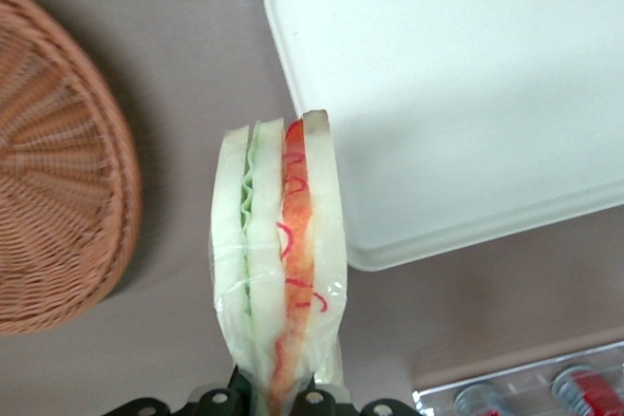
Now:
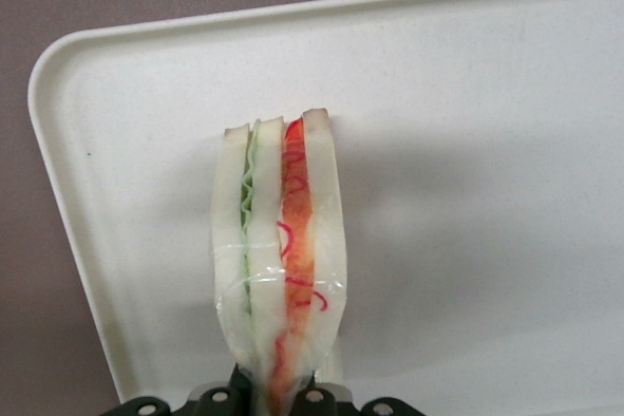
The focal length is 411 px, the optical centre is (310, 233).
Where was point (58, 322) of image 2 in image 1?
hidden
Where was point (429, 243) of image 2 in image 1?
[522, 61]
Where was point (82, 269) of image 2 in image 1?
[299, 112]
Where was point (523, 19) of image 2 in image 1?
out of view
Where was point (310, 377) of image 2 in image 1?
on the gripper
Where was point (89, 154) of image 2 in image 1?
[295, 33]
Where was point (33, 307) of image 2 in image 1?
hidden
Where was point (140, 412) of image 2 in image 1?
on the gripper
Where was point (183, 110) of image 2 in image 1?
out of view
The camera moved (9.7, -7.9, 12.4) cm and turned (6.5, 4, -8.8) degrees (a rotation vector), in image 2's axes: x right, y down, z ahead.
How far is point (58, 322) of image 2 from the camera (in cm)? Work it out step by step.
Match in image 1: hidden, so can't triangulate
Depth: about 23.1 cm
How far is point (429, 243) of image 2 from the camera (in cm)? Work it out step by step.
Match in image 1: (522, 61)
Lens distortion: small
Corrected for the turn = (522, 61) rotated by (-6.5, -4, 8.8) degrees = (499, 148)
Disparity in y = 148 - 243 = -95 px
Pixels from centre = 148 - 233 = -85 px
Depth = (focal length * move down - pixels from centre * move ahead) / disparity = (411 * (-7.9) - (-85) * 12.4) / (-95) = (-3246.9 - (-1054)) / (-95) = -2192.9 / (-95) = 23.1 cm
